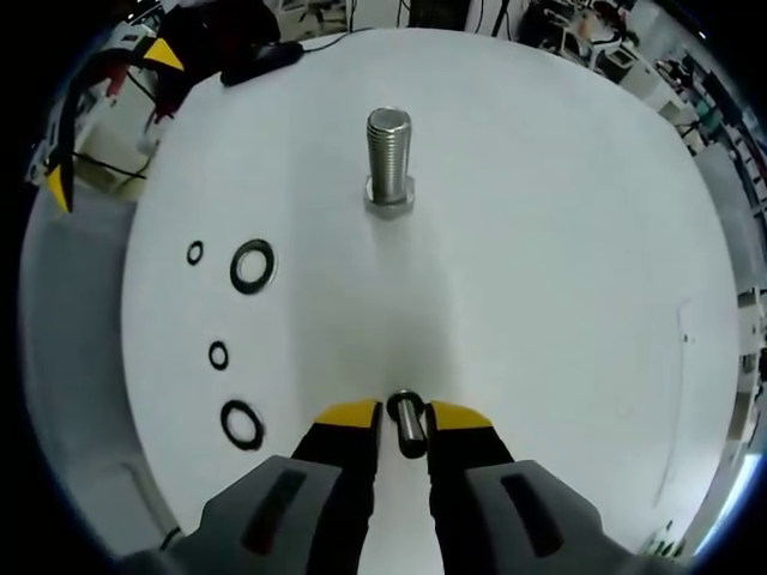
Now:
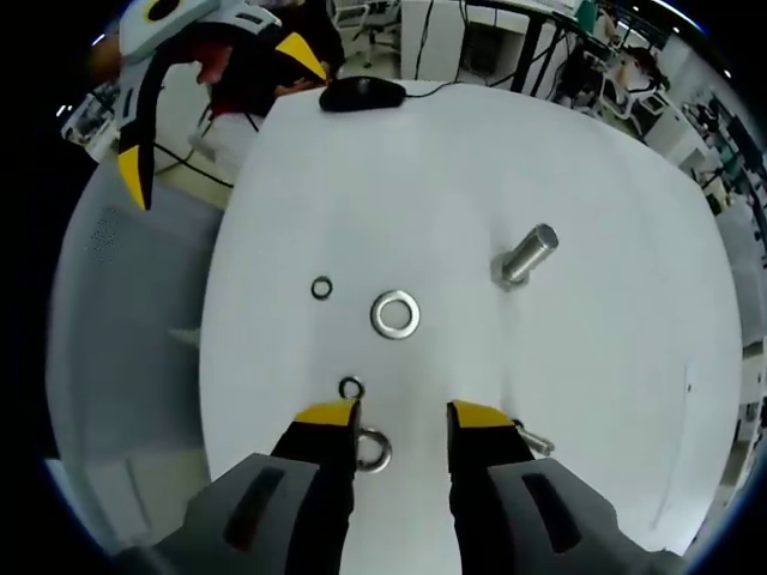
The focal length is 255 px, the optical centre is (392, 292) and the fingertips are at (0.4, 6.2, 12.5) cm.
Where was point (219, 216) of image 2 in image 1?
[134, 209]
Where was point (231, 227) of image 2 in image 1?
[143, 217]
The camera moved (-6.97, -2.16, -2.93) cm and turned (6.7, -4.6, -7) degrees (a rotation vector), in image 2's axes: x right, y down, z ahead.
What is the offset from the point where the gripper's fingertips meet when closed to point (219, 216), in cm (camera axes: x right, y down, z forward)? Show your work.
In image 1: (134, 209)
Lens distortion: too large to triangulate
Estimated depth ≈ 22.1 cm
Right of the camera ≈ -18.7 cm
Down from the camera ≈ -8.3 cm
From the fingertips = (right, down, depth) - fingertips = (-18.7, -8.3, 22.1) - (0.4, 6.2, 12.5) = (-19.1, -14.5, 9.6) cm
Between the fingers? no
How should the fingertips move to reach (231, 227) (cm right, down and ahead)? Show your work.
In image 1: (143, 217)
Lens distortion: too large to triangulate
Estimated depth ≈ 21.2 cm
Right of the camera ≈ -16.0 cm
Down from the camera ≈ -6.6 cm
From the fingertips = (right, down, depth) - fingertips = (-16.0, -6.6, 21.2) - (0.4, 6.2, 12.5) = (-16.4, -12.8, 8.7) cm
Between the fingers? no
